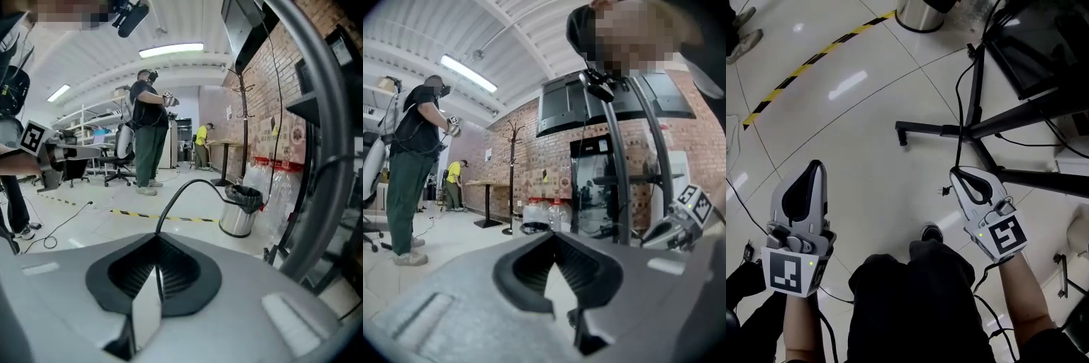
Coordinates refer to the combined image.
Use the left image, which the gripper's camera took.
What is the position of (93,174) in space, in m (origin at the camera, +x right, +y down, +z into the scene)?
(-2.269, -0.169, 2.302)

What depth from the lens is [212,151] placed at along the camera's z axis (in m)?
3.85

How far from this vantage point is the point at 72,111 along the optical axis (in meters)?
2.40

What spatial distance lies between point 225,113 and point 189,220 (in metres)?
2.69

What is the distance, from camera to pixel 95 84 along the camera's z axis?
6.492 ft

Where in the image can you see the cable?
(179, 191)

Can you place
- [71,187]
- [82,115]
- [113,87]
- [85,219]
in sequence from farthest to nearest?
[113,87]
[82,115]
[71,187]
[85,219]

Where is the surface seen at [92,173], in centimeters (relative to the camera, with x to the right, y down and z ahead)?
(-234.8, -21.4, 235.3)

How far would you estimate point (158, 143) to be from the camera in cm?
125.8

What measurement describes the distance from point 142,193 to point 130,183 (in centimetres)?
56.7

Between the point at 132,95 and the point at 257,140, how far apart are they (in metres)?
1.28

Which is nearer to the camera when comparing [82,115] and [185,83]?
[82,115]

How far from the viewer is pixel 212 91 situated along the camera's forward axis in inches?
124.72

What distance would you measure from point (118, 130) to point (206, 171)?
2.60 m

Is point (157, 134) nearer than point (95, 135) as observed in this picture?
Yes

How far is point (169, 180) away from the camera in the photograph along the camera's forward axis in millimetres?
2080

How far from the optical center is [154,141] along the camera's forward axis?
1.17 m

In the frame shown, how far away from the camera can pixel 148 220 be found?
800mm
